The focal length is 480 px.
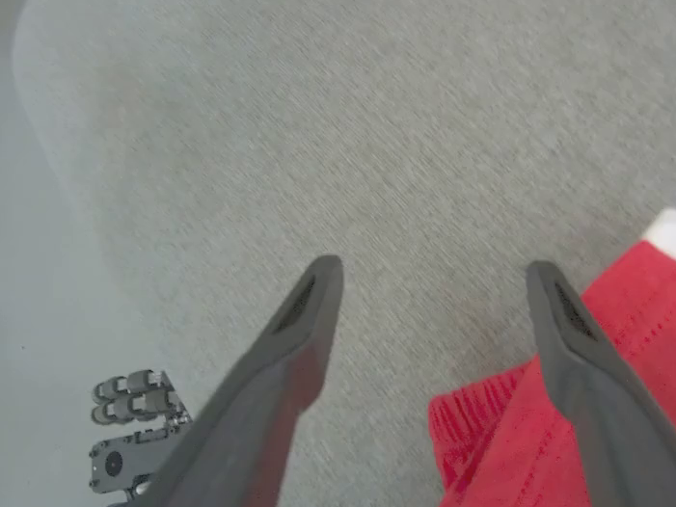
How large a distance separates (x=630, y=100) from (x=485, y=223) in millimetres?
68

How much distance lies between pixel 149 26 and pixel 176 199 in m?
0.115

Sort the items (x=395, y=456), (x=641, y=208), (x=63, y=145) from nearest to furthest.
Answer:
1. (x=641, y=208)
2. (x=395, y=456)
3. (x=63, y=145)

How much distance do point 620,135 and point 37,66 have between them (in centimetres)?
38.0

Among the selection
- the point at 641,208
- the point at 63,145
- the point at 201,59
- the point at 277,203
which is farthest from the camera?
the point at 63,145

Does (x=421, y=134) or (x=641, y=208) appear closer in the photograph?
(x=641, y=208)

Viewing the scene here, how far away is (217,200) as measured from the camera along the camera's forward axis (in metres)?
0.248

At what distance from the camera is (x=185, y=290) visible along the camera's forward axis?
255 millimetres

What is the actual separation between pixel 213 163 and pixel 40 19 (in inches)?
9.04

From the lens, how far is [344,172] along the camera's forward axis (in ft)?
0.689

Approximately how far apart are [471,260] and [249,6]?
0.602 ft

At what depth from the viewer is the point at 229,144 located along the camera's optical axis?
0.815 feet

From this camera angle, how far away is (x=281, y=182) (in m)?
0.228

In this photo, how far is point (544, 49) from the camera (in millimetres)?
172

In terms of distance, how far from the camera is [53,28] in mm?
356

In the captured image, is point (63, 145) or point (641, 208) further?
point (63, 145)

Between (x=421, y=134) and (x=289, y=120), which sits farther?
(x=289, y=120)

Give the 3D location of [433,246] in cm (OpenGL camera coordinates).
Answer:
(3.8, 0.3, -18.4)

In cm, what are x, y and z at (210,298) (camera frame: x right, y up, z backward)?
(-6.0, -2.1, -24.4)

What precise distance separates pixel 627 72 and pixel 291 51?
0.503 feet

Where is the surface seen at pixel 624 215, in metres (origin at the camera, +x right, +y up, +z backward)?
(0.098, 0.013, -0.150)

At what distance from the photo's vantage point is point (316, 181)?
218mm

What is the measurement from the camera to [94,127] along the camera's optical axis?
1.015ft
